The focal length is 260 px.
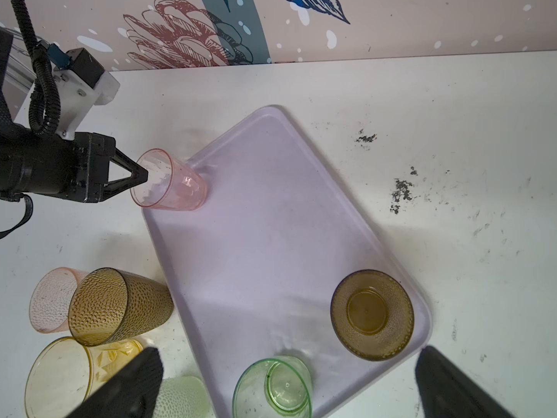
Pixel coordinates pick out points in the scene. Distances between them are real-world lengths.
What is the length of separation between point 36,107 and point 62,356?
26.0 centimetres

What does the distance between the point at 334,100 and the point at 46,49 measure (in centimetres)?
34.7

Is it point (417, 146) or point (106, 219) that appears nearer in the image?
point (417, 146)

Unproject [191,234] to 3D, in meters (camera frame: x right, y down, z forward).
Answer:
(-0.130, 0.036, 0.400)

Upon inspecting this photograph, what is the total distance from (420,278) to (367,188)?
0.412 feet

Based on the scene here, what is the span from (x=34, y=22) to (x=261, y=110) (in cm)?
50.0

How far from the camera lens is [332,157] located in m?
0.38

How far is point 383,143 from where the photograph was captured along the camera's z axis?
0.37m

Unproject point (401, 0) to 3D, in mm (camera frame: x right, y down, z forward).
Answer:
(171, -271, 354)

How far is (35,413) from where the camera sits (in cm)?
28.5

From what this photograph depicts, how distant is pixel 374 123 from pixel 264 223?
21.4 centimetres

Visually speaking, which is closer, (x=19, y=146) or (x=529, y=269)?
(x=19, y=146)

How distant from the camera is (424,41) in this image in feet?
1.29

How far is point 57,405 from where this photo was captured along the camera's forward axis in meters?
0.30

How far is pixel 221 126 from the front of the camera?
454 millimetres

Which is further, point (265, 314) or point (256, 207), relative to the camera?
point (256, 207)

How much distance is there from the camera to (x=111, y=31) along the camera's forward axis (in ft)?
1.68

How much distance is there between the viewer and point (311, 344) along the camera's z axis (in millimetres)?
310

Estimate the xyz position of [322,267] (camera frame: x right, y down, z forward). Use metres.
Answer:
(0.058, 0.072, 0.335)

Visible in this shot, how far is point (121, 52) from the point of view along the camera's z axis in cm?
55.1

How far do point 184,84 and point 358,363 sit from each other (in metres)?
0.52

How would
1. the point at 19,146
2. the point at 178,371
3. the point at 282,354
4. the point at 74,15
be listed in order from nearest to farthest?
1. the point at 19,146
2. the point at 282,354
3. the point at 178,371
4. the point at 74,15

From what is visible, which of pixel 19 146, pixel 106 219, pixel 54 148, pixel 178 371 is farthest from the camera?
pixel 106 219
